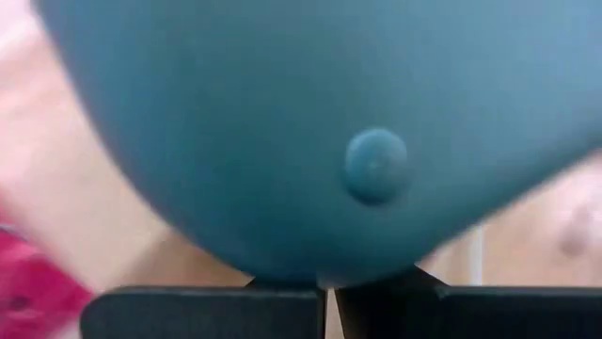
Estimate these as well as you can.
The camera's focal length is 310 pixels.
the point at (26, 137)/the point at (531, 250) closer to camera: The point at (26, 137)
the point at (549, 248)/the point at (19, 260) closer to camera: The point at (19, 260)
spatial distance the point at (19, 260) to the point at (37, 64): 6.0 cm
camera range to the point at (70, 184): 9.5 cm
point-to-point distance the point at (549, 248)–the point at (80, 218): 21.9 cm
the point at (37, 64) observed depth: 9.5 cm
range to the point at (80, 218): 9.5 cm
